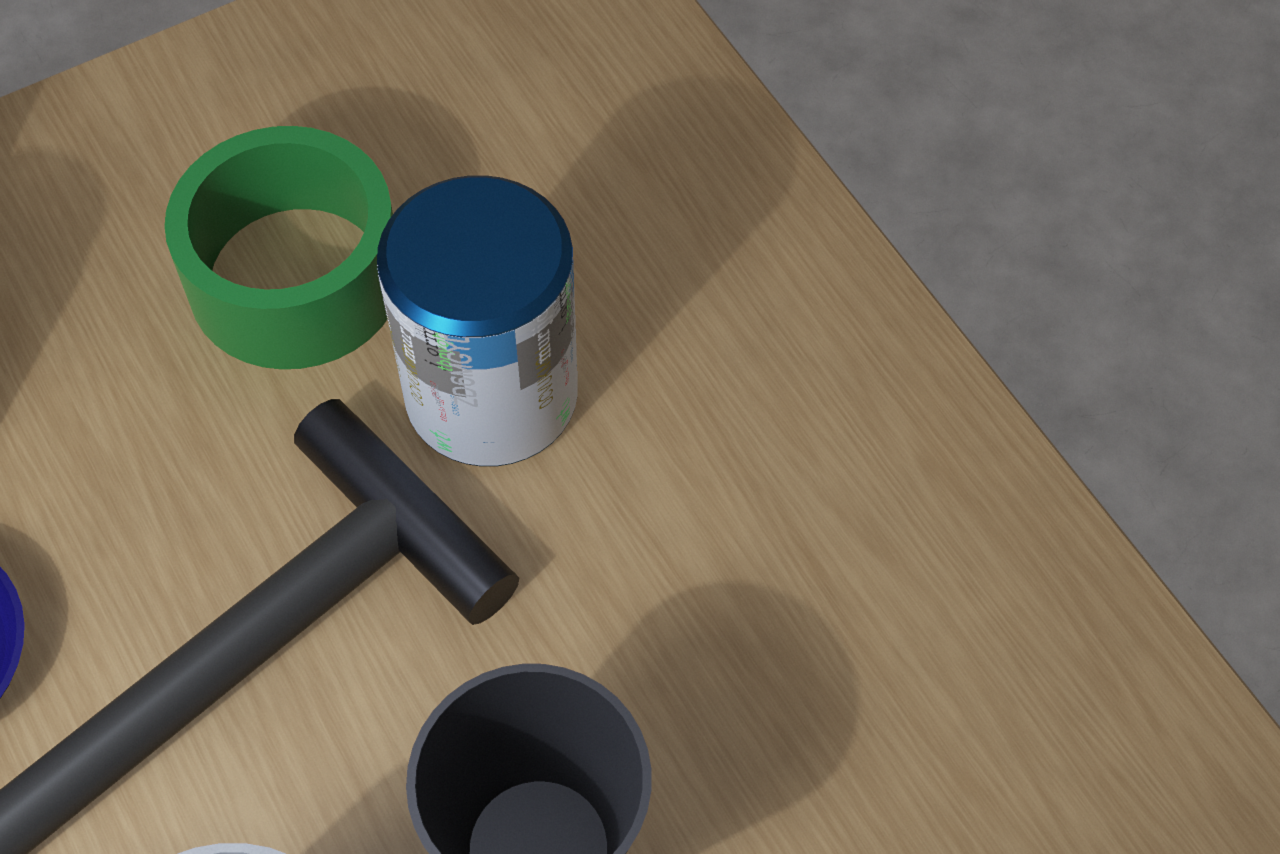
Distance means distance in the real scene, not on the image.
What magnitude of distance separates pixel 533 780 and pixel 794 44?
130.4cm

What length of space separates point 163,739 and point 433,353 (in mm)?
178

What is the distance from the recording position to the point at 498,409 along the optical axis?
2.303ft

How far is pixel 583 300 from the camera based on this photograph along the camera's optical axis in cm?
78.9

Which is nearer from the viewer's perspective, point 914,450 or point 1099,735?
point 1099,735

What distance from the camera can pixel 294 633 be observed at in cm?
69.4

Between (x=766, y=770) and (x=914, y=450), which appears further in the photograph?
(x=914, y=450)

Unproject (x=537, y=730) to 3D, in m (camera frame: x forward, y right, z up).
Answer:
(0.644, -0.037, -0.110)

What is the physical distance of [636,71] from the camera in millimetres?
853

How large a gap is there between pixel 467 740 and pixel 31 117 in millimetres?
398

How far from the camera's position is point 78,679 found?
2.292ft

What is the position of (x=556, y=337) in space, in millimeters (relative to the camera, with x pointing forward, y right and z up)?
(684, -32, 34)

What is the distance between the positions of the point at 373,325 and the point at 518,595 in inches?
5.57

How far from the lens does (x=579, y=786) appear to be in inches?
26.36

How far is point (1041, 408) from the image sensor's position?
1.638 metres

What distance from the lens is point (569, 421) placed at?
2.472ft

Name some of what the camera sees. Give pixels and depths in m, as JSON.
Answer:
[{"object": "hammer", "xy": [267, 620], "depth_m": 0.686}]

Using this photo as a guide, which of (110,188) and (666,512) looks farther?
(110,188)
